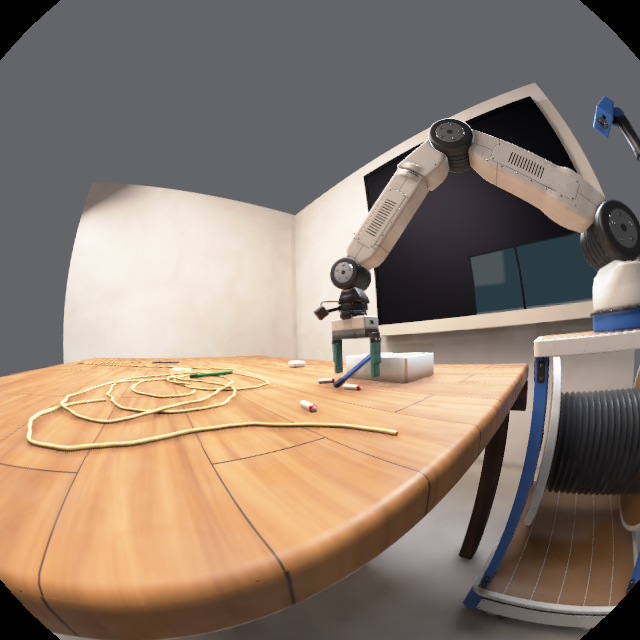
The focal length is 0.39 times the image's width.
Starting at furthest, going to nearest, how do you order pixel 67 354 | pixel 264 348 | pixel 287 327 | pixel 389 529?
pixel 287 327 > pixel 264 348 > pixel 67 354 > pixel 389 529

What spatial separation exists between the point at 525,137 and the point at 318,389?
1903mm

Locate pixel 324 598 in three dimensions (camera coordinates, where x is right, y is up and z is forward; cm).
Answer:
(1.4, -89.4, 43.1)

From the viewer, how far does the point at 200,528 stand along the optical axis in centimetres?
8.9

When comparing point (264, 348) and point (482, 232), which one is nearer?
point (482, 232)

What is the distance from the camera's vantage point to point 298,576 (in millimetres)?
72

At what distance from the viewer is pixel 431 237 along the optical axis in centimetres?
156.4

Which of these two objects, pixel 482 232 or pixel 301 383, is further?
pixel 482 232

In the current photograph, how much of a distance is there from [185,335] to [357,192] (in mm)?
2203

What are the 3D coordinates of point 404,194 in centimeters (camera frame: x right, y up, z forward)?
(18.9, 28.0, 48.4)

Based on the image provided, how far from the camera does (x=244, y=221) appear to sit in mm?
2689

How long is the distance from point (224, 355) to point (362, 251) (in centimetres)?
224.8

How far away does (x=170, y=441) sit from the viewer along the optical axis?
0.203 m

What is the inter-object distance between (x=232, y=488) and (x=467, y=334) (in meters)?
1.598

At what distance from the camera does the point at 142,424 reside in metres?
0.236

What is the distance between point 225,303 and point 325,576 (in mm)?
2631

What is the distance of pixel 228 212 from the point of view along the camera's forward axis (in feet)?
8.432

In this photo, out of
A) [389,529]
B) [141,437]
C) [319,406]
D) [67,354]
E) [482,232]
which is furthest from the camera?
[67,354]

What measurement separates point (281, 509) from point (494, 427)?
29.6 centimetres

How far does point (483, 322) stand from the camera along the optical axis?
1093mm

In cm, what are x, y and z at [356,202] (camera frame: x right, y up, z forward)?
(35.5, 114.2, 221.2)

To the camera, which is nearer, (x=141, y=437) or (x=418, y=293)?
(x=141, y=437)

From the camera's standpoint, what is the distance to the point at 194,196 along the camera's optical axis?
2319mm
